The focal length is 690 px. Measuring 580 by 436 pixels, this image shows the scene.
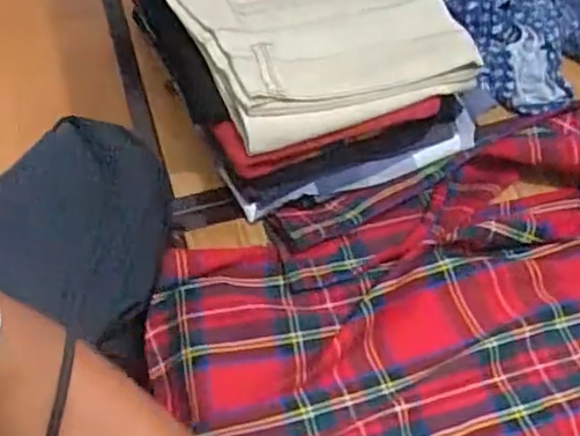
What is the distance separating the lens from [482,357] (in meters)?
0.521

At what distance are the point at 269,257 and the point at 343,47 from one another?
193 mm

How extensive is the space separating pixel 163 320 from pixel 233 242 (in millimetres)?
89

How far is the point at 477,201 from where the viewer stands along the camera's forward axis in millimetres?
612

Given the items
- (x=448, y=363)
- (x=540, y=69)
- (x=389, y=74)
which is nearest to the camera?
(x=448, y=363)

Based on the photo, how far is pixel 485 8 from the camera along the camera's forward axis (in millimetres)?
748

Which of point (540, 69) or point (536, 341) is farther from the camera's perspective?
point (540, 69)

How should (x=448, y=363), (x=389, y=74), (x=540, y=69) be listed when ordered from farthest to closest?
(x=540, y=69) → (x=389, y=74) → (x=448, y=363)

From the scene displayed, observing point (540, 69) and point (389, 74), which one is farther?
point (540, 69)

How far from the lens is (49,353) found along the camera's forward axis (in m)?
0.353

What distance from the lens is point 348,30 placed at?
2.008 ft

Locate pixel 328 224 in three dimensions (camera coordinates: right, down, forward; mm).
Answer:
(32, 6, 562)

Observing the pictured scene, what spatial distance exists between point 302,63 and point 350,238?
0.493 feet

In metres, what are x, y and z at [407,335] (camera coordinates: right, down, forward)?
(0.099, 0.099, 0.571)

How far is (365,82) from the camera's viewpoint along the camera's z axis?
0.564m

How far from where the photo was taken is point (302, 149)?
556 millimetres

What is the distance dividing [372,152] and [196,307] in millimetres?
196

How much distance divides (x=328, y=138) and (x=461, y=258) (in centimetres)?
14.8

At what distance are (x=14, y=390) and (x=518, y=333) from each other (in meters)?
0.366

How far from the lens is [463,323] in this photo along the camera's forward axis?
22.16 inches

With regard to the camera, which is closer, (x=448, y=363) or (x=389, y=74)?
(x=448, y=363)

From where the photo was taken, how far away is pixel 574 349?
1.737 feet

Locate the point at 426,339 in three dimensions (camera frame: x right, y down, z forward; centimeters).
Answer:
(11.5, 10.2, 57.2)
